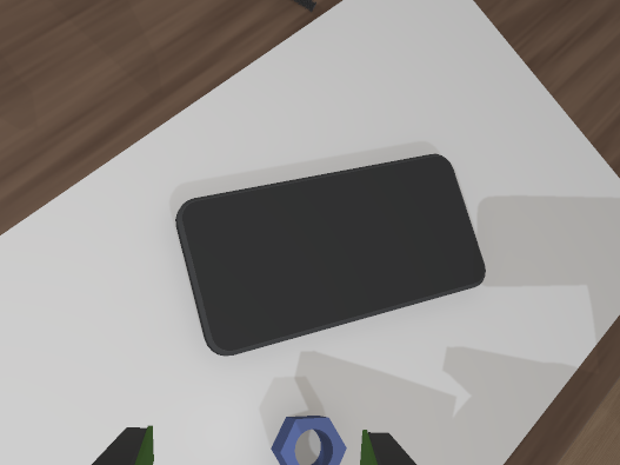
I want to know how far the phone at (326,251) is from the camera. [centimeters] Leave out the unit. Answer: 26
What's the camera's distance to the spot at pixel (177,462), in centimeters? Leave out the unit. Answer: 23
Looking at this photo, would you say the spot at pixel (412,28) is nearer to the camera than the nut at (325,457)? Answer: No.
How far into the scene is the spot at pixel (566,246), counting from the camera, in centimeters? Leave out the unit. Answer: 33
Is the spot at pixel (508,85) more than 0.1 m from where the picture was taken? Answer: Yes.
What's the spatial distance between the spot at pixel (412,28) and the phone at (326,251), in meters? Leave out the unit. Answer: 0.14
